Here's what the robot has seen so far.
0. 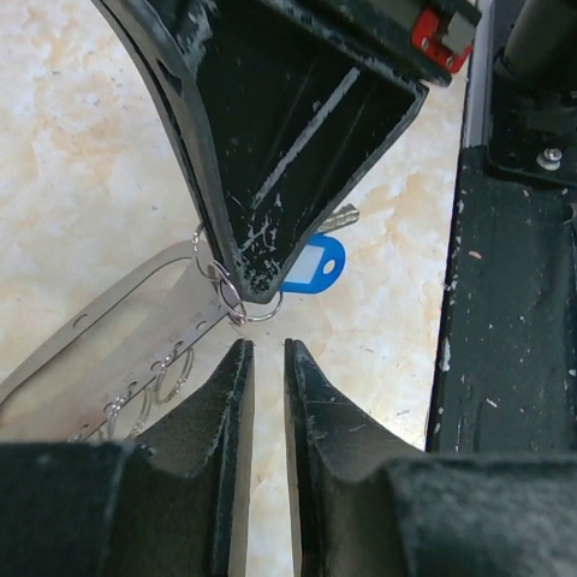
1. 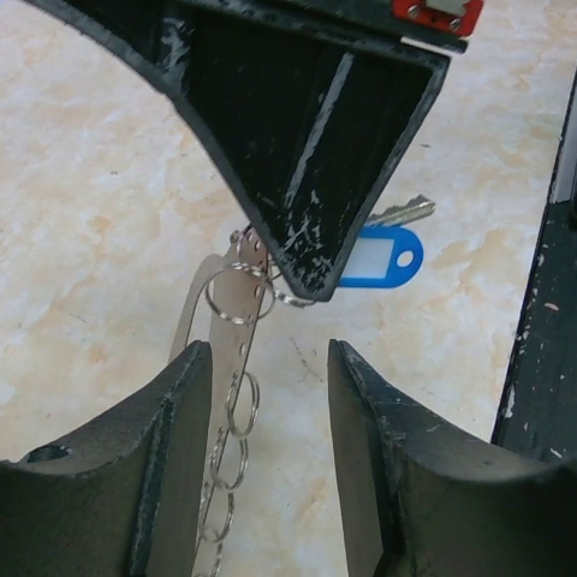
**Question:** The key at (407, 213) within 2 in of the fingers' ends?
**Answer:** no

